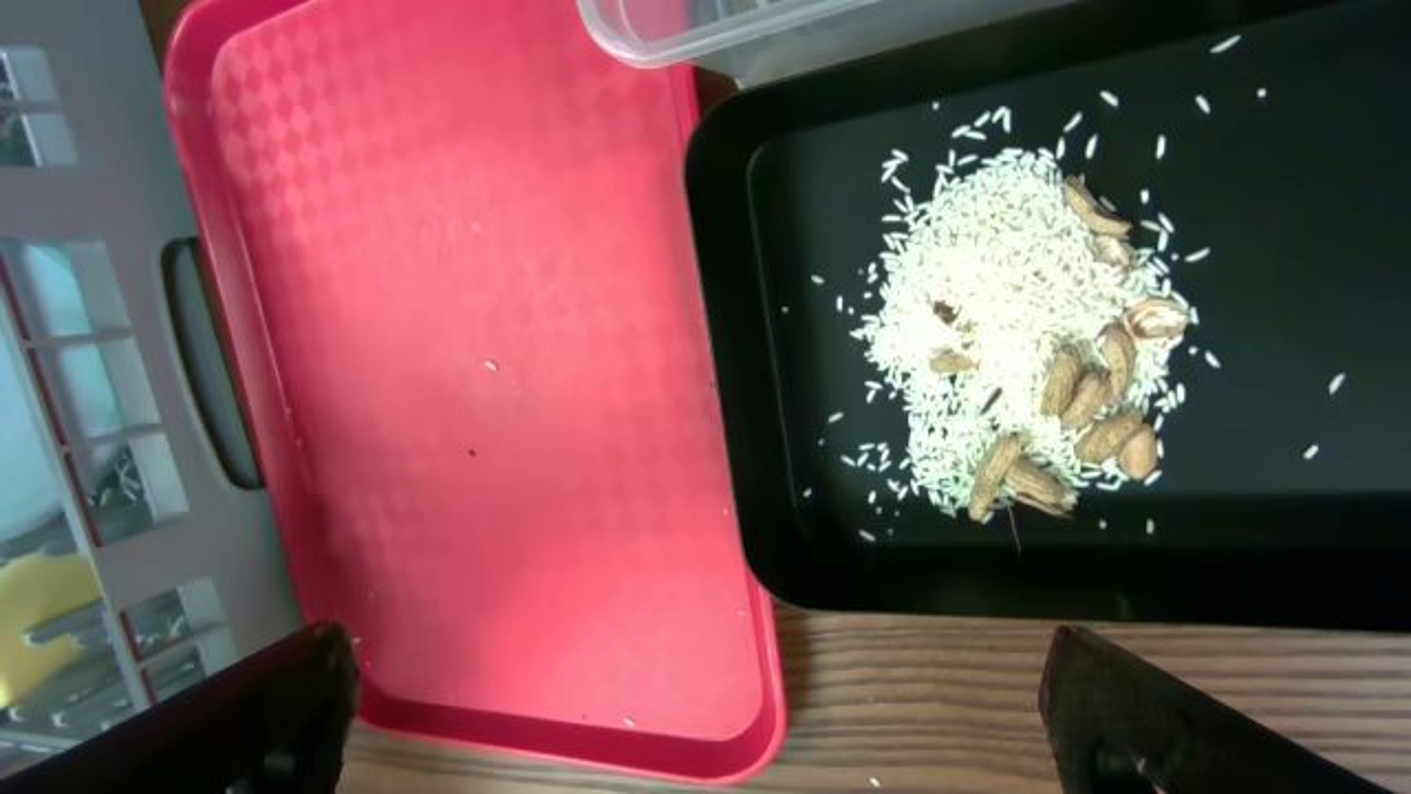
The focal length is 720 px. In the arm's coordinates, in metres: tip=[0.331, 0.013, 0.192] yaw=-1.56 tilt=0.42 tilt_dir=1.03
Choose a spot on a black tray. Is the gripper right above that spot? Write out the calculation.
Black tray: pixel (1275, 550)
Going straight down, the gripper lands at: (886, 385)
Offset right in the image ≈ 0.132 m
Offset up in the image ≈ -0.045 m
Image right, in the arm's axes = (cos(yaw), sin(yaw)) = (cos(-1.56), sin(-1.56)) = (0.011, -1.000)
Image up, in the arm's axes = (-sin(yaw), cos(yaw)) = (1.000, 0.011)
Move = offset right × image right + offset up × image up = 0.132 × (0.011, -1.000) + (-0.045) × (1.000, 0.011) = (-0.044, -0.132) m
Goal = tip + move = (0.331, 0.013) + (-0.044, -0.132) = (0.287, -0.119) m
Distance to move = √((-0.044)² + (-0.132)²) = 0.139 m
Lined up (within 0.02 m)? 0.139 ≥ 0.02, so no
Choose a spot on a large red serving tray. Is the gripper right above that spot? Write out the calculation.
Large red serving tray: pixel (433, 153)
Going straight down, the gripper lands at: (886, 385)
Offset right in the image ≈ -0.215 m
Offset up in the image ≈ 0.094 m
Image right, in the arm's axes = (cos(yaw), sin(yaw)) = (cos(-1.56), sin(-1.56)) = (0.011, -1.000)
Image up, in the arm's axes = (-sin(yaw), cos(yaw)) = (1.000, 0.011)
Move = offset right × image right + offset up × image up = -0.215 × (0.011, -1.000) + 0.094 × (1.000, 0.011) = (0.092, 0.216) m
Goal = tip + move = (0.331, 0.013) + (0.092, 0.216) = (0.423, 0.229) m
Distance to move = √(0.092² + 0.216²) = 0.235 m
Lined up (within 0.02 m)? 0.235 ≥ 0.02, so no
